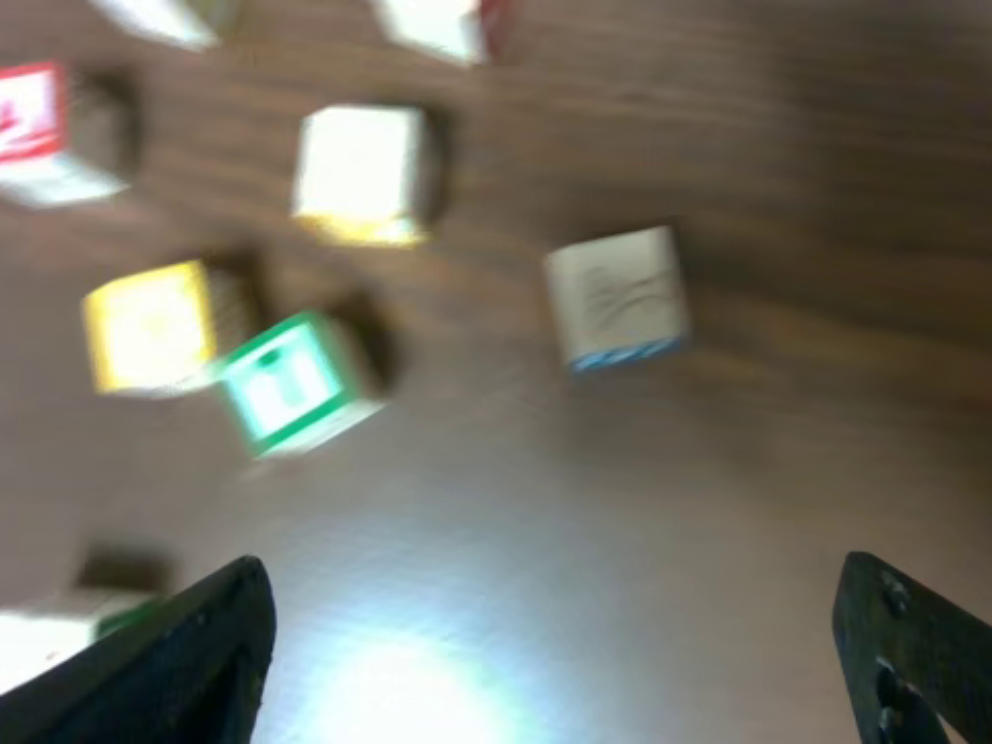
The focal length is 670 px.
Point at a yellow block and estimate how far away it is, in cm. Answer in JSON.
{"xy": [149, 329], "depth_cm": 18.7}
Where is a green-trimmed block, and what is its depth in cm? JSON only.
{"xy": [296, 379], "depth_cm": 18.2}
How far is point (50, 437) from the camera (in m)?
0.218
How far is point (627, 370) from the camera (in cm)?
20.7
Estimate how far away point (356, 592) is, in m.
0.206
